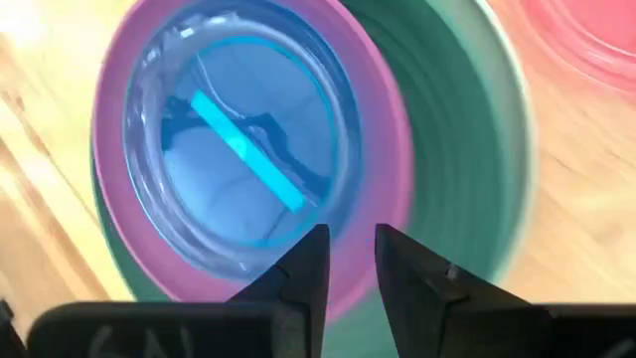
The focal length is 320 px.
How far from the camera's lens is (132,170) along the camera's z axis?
211 millimetres

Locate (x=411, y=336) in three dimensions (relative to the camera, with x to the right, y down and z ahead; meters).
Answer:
(0.022, 0.036, 0.075)

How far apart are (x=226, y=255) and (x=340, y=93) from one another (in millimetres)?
123

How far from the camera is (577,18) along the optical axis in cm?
14.1

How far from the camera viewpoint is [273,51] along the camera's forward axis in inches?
6.92

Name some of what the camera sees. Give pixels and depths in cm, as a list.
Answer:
- purple plate [373,129]: 15.7 cm
- small blue plate [238,149]: 19.6 cm

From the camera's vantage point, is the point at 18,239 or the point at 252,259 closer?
the point at 252,259

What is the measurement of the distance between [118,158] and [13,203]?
241 mm

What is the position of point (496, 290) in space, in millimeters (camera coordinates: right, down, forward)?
(35, 22, 63)

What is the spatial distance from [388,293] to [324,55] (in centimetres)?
12.0

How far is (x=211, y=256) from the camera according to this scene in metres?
0.209

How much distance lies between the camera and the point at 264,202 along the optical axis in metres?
0.195

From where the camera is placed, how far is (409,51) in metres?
0.153

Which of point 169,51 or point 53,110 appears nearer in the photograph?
point 169,51

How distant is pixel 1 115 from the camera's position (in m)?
0.324

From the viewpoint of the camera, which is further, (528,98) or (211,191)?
(211,191)

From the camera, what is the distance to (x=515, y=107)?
0.147 m

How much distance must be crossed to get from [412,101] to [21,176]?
1.287 feet
